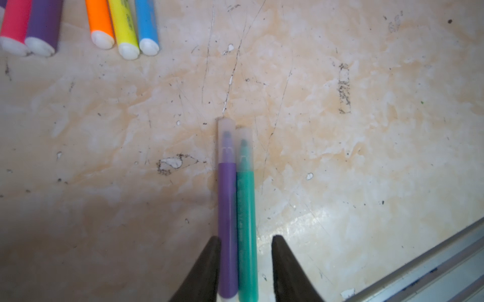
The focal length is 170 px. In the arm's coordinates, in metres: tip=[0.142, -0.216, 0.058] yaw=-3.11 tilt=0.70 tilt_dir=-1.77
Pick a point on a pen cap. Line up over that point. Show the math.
Pen cap: at (225, 123)
Where the gripper would land: (235, 229)
Offset right in the picture ≈ -0.008 m
Offset up in the picture ≈ 0.083 m
Picture right, in the arm's axes = (cos(yaw), sin(yaw)) = (cos(-3.11), sin(-3.11)) = (-1.000, -0.032)
Picture up, in the arm's axes = (-sin(yaw), cos(yaw)) = (0.032, -1.000)
Move = offset right · picture right + offset up · picture up = -0.008 · (-1.000, -0.032) + 0.083 · (0.032, -1.000) = (0.011, -0.083) m
New position = tip + move = (0.142, -0.216) + (0.011, -0.083) = (0.153, -0.299) m
Length of the move = √(0.011² + (-0.083)²) = 0.084 m
Lined up already (within 0.02 m)? 0.084 ≥ 0.02, so no
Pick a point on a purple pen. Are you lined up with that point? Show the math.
Purple pen: at (227, 170)
Where the gripper would land: (235, 229)
Offset right in the picture ≈ -0.007 m
Offset up in the picture ≈ 0.042 m
Picture right, in the arm's axes = (cos(yaw), sin(yaw)) = (cos(-3.11), sin(-3.11)) = (-1.000, -0.032)
Picture up, in the arm's axes = (-sin(yaw), cos(yaw)) = (0.032, -1.000)
Move = offset right · picture right + offset up · picture up = -0.007 · (-1.000, -0.032) + 0.042 · (0.032, -1.000) = (0.008, -0.042) m
New position = tip + move = (0.142, -0.216) + (0.008, -0.042) = (0.150, -0.258) m
Length of the move = √(0.008² + (-0.042)²) = 0.043 m
Lined up (within 0.02 m)? 0.043 ≥ 0.02, so no
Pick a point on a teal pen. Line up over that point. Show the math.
Teal pen: at (246, 194)
Where the gripper would land: (235, 229)
Offset right in the picture ≈ 0.008 m
Offset up in the picture ≈ 0.025 m
Picture right, in the arm's axes = (cos(yaw), sin(yaw)) = (cos(-3.11), sin(-3.11)) = (-1.000, -0.032)
Picture up, in the arm's axes = (-sin(yaw), cos(yaw)) = (0.032, -1.000)
Move = offset right · picture right + offset up · picture up = 0.008 · (-1.000, -0.032) + 0.025 · (0.032, -1.000) = (-0.007, -0.025) m
New position = tip + move = (0.142, -0.216) + (-0.007, -0.025) = (0.135, -0.241) m
Length of the move = √((-0.007)² + (-0.025)²) = 0.026 m
Lined up already (within 0.02 m)? 0.026 ≥ 0.02, so no
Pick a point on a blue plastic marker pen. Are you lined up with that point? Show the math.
Blue plastic marker pen: at (147, 26)
Where the gripper would land: (235, 229)
Offset right in the picture ≈ -0.077 m
Offset up in the picture ≈ 0.156 m
Picture right, in the arm's axes = (cos(yaw), sin(yaw)) = (cos(-3.11), sin(-3.11)) = (-1.000, -0.032)
Picture up, in the arm's axes = (-sin(yaw), cos(yaw)) = (0.032, -1.000)
Move = offset right · picture right + offset up · picture up = -0.077 · (-1.000, -0.032) + 0.156 · (0.032, -1.000) = (0.082, -0.154) m
New position = tip + move = (0.142, -0.216) + (0.082, -0.154) = (0.224, -0.370) m
Length of the move = √(0.082² + (-0.154)²) = 0.174 m
Lined up (within 0.02 m)? 0.174 ≥ 0.02, so no
